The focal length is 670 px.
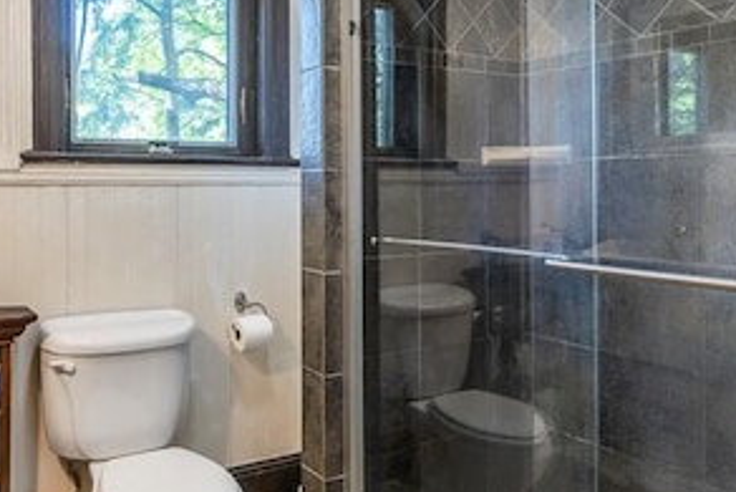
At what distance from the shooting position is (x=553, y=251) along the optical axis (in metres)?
1.99

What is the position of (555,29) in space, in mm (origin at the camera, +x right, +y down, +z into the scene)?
(525, -639, 2038)

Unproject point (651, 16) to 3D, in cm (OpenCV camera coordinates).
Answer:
(76, -64, 198)

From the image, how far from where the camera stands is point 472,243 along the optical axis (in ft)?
6.97

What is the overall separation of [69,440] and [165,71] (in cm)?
113

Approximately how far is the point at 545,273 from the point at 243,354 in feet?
3.16

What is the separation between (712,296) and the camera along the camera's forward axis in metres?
2.01

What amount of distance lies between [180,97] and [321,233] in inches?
26.4

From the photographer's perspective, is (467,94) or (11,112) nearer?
(11,112)

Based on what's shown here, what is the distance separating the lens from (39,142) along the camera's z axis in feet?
5.74

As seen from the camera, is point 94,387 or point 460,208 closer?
point 94,387

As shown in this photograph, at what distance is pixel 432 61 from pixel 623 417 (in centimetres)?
117

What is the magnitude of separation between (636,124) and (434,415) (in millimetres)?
1029

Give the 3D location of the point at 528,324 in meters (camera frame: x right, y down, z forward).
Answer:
(0.44, 0.22, 2.10)

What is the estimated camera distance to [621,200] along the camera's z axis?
6.63 ft

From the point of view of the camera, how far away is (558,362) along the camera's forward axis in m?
2.10

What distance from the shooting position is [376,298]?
200 centimetres

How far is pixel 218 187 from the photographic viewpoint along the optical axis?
2.09 metres

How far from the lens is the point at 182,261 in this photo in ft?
6.67

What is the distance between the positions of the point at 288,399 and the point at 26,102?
1.31 meters
